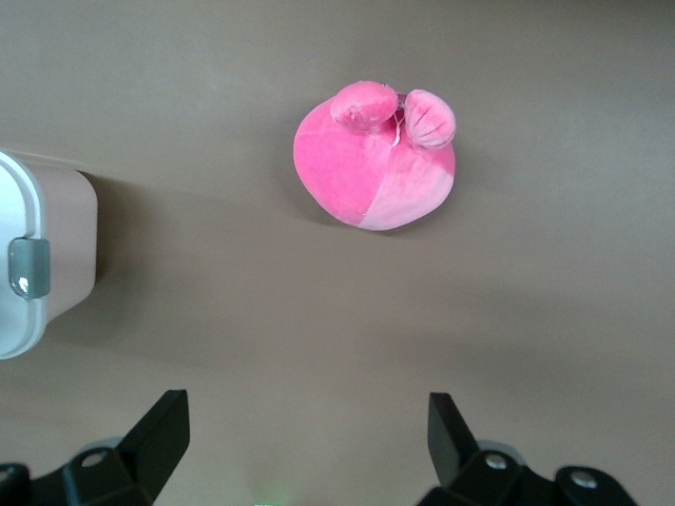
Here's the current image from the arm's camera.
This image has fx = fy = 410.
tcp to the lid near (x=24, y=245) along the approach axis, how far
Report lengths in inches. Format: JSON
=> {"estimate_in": 10.6}
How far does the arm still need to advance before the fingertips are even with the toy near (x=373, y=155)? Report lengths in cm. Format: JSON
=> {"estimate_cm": 24.8}
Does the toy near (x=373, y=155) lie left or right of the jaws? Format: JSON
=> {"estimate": "right"}
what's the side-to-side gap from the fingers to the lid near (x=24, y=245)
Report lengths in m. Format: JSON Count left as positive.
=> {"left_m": 0.317}
